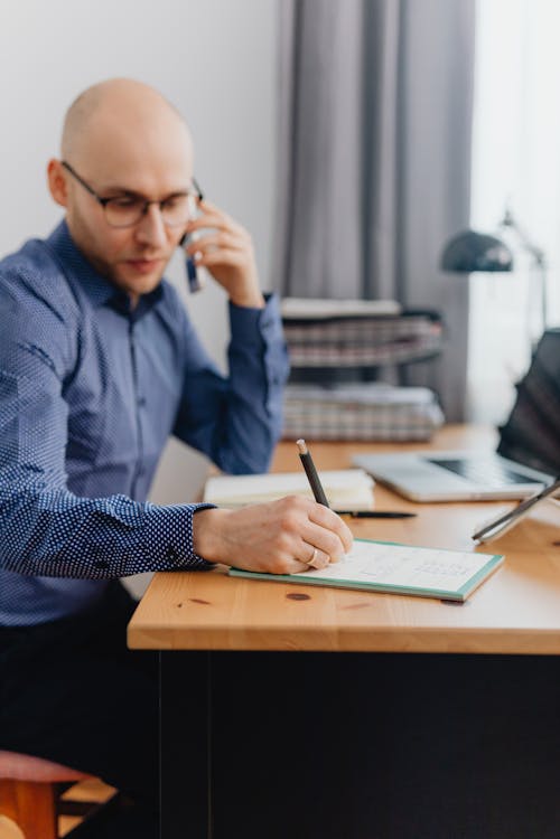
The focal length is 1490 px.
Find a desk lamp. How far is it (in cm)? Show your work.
Location: (495, 256)
Edges: (449, 239), (546, 275)
Span in pixels = sqrt((546 - 449)^2 + (275 - 239)^2) = 103 px
Physical span ≈ 13.3 cm
Distance = focal length * physical span / span in pixels = 1490 * 13.3 / 103 = 192.4 cm
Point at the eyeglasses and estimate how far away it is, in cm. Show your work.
Location: (140, 205)
Edges: (66, 170), (195, 210)
Span in pixels = sqrt((195 - 66)^2 + (210 - 170)^2) = 135 px
Physical span ≈ 13.7 cm
Distance = focal length * physical span / span in pixels = 1490 * 13.7 / 135 = 151.2 cm
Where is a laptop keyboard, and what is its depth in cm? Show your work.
Location: (482, 471)
Edges: (429, 461), (535, 481)
Span in pixels = sqrt((535 - 429)^2 + (481 - 461)^2) = 108 px
Physical span ≈ 11.9 cm
Distance = focal length * physical span / span in pixels = 1490 * 11.9 / 108 = 164.2 cm
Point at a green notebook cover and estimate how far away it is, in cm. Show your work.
Location: (398, 571)
Edges: (230, 573), (503, 559)
Span in pixels = sqrt((503 - 230)^2 + (573 - 559)^2) = 273 px
Physical span ≈ 22.9 cm
Distance = focal length * physical span / span in pixels = 1490 * 22.9 / 273 = 125.0 cm
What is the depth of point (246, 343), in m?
1.720
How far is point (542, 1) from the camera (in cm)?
204.2
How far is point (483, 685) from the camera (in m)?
1.288
